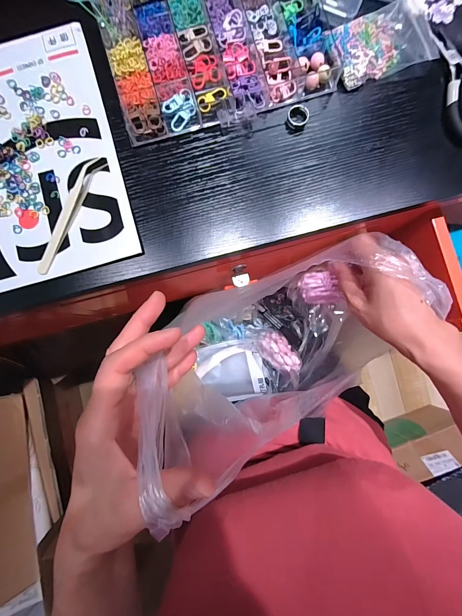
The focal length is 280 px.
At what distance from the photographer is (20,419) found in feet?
2.28

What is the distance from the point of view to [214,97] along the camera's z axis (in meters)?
0.28

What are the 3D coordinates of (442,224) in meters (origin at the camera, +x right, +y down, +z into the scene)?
(0.243, -0.095, 0.324)

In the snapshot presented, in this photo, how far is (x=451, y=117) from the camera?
0.27m

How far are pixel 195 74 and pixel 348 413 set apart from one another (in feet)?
1.51

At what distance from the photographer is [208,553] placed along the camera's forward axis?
0.22 m

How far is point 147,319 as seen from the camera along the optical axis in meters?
0.22

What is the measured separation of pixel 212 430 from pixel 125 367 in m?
0.11

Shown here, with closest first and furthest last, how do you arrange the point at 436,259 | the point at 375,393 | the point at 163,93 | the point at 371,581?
the point at 371,581, the point at 163,93, the point at 436,259, the point at 375,393

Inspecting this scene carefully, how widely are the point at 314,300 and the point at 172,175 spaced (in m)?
0.24

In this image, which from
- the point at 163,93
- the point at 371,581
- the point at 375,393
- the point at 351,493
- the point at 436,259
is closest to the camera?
the point at 371,581

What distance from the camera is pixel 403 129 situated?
0.918 ft

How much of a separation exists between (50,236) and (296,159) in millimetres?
250

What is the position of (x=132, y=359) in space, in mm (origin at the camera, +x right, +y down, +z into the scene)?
(-66, 34, 188)

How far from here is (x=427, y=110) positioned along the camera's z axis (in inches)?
11.02

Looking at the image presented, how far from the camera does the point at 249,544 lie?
0.21m

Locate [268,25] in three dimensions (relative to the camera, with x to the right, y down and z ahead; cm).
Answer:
(3.7, -28.1, 28.0)

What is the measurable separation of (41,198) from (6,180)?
0.04 metres

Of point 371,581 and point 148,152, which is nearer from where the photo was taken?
point 371,581

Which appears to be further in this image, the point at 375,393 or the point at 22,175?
the point at 375,393

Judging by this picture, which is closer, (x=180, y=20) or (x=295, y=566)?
(x=295, y=566)

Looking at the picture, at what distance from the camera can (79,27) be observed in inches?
10.91

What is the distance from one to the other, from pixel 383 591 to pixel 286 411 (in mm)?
188
